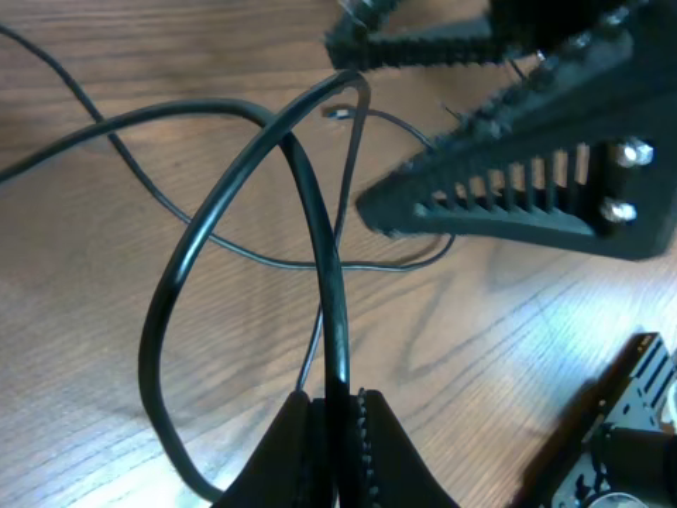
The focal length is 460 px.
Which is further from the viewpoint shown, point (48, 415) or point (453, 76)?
point (453, 76)

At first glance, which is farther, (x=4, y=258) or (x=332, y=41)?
(x=4, y=258)

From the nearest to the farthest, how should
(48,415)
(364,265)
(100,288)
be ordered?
(48,415) < (100,288) < (364,265)

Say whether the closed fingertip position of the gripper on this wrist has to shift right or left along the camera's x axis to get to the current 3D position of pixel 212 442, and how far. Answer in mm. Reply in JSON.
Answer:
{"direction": "left", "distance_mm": 75}

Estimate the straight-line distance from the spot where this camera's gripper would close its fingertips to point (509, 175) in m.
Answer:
0.069

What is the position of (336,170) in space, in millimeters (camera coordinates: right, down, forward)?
(-2, -67, 367)

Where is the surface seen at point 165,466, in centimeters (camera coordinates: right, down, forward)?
(-9.8, 12.1, 25.8)

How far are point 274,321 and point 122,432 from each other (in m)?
0.111

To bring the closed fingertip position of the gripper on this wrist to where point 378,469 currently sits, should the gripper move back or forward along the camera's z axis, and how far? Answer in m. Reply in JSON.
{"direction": "back", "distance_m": 0.031}

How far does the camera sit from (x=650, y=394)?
518mm

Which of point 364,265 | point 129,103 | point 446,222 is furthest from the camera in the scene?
point 364,265

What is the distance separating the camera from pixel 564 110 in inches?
3.64

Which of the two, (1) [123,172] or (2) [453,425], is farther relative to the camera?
(2) [453,425]

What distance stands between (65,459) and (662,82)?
28.6cm

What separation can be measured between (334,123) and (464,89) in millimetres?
183

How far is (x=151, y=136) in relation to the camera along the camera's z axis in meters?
0.291

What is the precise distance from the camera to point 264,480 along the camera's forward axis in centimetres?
6.1

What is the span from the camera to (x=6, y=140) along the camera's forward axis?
0.247m

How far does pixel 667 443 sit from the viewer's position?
15.69 inches

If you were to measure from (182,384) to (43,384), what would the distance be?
7.2 cm

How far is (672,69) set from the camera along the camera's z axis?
0.082m

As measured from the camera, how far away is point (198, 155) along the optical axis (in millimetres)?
306

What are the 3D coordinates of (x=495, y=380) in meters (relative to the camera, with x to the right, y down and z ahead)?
(0.143, 0.115, 0.417)

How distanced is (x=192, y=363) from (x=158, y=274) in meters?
0.058

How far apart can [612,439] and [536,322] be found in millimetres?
127

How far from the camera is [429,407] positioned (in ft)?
1.214

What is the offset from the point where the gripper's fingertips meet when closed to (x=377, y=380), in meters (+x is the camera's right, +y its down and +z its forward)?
(0.031, 0.062, 0.253)
